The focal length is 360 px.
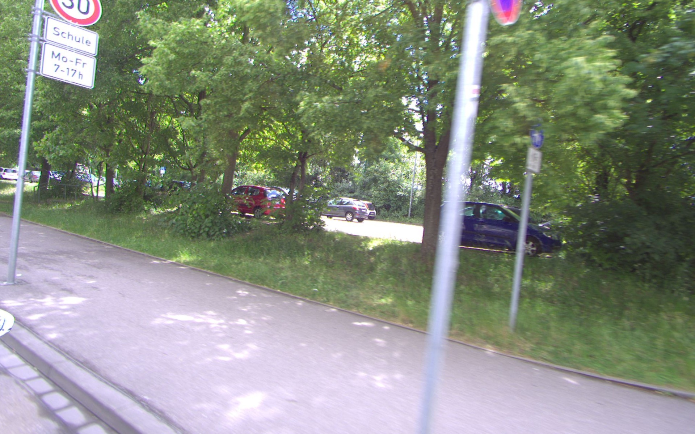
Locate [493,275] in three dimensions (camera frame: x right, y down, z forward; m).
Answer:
(3.16, 1.03, 7.81)

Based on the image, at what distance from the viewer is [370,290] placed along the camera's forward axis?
23.2 feet

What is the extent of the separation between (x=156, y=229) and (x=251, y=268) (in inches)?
284

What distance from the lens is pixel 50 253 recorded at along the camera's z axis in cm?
721

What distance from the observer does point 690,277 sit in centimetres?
721

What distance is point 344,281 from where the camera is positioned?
24.7ft

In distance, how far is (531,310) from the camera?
623 centimetres

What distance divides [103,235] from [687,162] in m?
13.9

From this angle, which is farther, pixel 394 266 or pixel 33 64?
pixel 394 266

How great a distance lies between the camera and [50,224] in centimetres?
1165

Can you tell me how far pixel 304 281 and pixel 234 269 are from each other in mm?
1566

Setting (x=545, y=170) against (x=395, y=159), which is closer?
(x=545, y=170)

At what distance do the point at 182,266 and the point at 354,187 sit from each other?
2499 cm

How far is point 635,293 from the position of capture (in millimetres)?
6859

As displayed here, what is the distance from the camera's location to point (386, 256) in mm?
9127

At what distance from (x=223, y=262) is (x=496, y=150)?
228 inches

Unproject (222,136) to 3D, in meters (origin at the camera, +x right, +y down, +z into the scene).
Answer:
(-3.16, -2.16, 8.90)

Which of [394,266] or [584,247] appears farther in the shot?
[584,247]

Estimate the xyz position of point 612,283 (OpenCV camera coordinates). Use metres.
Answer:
(5.42, 1.12, 7.36)

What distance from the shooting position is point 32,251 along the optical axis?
7191 mm

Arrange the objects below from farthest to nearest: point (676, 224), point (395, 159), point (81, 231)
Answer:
point (395, 159) > point (81, 231) > point (676, 224)

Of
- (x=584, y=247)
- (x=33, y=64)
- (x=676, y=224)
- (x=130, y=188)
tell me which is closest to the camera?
(x=33, y=64)

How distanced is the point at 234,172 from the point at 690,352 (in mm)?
12851
